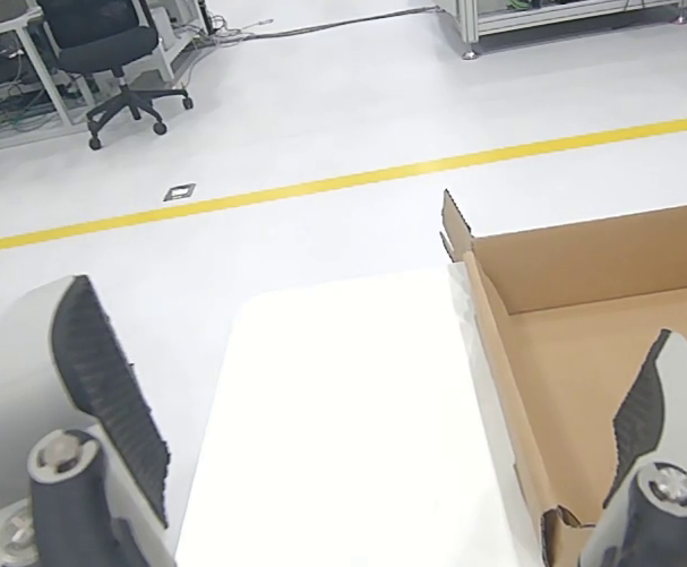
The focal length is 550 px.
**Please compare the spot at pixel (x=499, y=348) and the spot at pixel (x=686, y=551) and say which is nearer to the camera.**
the spot at pixel (x=686, y=551)

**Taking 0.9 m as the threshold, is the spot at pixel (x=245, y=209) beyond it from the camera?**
yep

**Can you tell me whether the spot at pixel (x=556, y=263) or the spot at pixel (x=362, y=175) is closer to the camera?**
the spot at pixel (x=556, y=263)

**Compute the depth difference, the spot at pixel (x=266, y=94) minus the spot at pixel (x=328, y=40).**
around -0.53 m

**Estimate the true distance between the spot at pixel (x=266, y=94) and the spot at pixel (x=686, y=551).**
around 3.35 m

